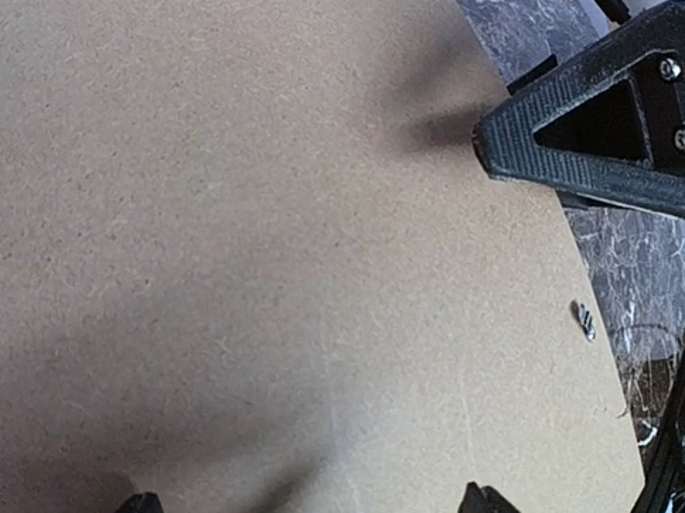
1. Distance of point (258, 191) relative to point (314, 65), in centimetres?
4.7 cm
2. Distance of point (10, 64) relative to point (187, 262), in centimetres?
6.8 cm
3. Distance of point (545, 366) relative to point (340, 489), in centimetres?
9.7 cm
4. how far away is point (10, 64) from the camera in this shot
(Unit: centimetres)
9.2 cm
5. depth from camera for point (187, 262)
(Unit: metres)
0.109 m
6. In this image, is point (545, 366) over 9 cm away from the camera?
Yep
